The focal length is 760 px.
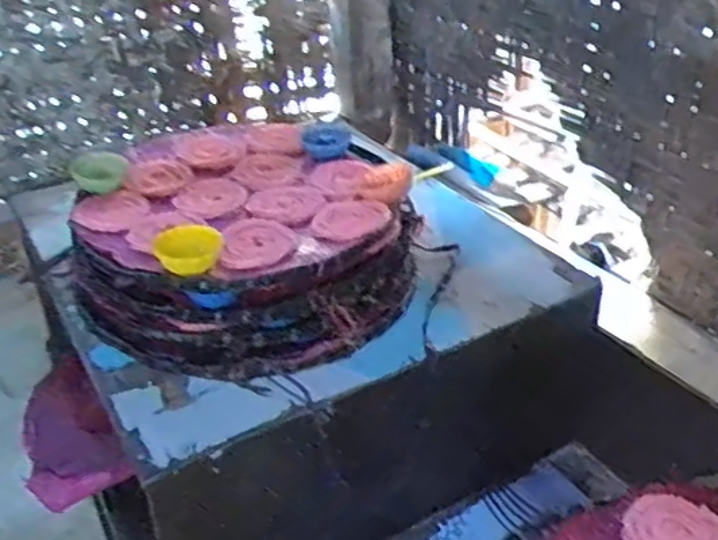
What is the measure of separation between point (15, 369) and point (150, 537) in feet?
1.66

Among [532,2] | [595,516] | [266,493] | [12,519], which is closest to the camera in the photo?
[595,516]

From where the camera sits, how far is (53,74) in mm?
1312

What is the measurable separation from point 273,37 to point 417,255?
2.414 feet

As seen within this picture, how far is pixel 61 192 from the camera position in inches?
42.00

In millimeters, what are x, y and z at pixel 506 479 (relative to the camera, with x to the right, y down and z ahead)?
(177, 252, 910)

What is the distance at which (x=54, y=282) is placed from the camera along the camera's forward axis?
85.3 cm

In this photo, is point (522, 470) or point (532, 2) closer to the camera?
point (522, 470)

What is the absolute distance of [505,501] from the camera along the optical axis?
2.893 feet

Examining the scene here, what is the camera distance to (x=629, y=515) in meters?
0.60

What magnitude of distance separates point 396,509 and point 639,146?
1.915 feet

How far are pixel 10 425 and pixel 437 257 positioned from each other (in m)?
0.86

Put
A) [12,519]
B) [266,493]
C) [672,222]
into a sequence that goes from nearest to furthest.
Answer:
[266,493] < [672,222] < [12,519]

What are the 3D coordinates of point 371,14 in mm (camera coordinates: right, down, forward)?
(24, -472, 1398)

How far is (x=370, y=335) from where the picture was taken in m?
0.74

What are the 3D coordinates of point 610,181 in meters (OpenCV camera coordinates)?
(0.368, -0.129, 1.109)

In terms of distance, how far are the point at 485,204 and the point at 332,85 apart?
422 mm

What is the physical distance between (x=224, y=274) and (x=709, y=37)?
61.6 cm

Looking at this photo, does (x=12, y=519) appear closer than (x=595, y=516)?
No

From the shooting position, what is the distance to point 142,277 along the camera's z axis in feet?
2.34

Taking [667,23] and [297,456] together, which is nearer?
[297,456]

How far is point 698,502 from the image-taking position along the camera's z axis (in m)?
0.61

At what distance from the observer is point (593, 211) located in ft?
3.97
